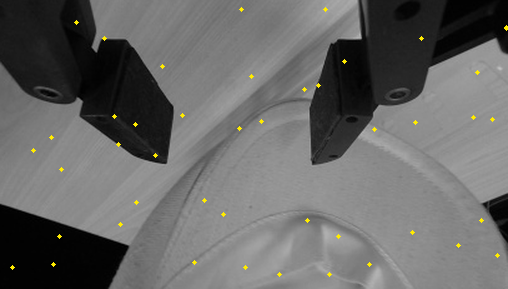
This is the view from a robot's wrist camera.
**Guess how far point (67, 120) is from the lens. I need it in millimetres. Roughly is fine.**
272mm

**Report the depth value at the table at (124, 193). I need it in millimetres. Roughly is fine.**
351mm

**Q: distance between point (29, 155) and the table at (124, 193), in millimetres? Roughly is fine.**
108mm

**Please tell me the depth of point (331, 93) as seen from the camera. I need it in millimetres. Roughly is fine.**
80mm

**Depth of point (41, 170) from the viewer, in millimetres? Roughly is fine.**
318mm

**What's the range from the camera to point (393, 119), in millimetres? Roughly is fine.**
243mm

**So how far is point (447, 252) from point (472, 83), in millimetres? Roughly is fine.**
129mm

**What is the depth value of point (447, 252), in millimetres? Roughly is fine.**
177mm

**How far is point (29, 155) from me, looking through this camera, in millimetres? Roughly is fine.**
301mm

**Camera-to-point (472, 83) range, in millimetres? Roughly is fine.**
206mm

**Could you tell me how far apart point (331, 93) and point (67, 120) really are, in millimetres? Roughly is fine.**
285mm

